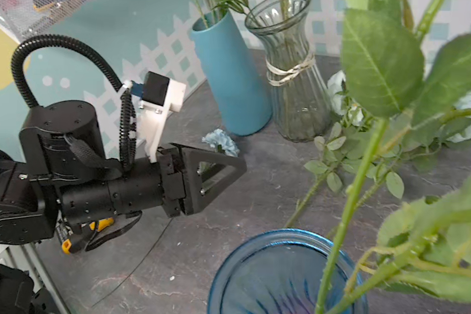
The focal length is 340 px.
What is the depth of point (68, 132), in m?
0.310
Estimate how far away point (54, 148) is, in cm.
32.0
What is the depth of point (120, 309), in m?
0.540
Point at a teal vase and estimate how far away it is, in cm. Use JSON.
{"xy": [241, 94], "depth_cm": 62.8}
